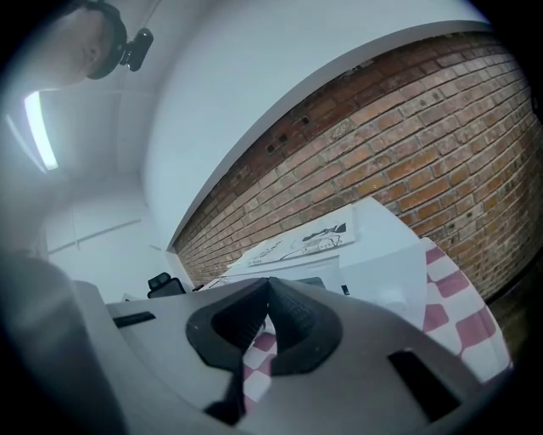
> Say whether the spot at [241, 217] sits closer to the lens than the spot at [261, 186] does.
nope
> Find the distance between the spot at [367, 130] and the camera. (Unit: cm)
34.2 cm
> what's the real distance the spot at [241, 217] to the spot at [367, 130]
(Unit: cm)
74.4 cm
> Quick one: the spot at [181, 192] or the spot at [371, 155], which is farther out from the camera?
the spot at [181, 192]
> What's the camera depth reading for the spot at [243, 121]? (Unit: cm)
43.1 cm
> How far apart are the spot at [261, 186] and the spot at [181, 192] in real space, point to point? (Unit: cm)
66.4 cm
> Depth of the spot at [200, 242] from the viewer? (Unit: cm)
119.2 cm
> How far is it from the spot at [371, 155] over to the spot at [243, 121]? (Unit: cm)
48.9 cm
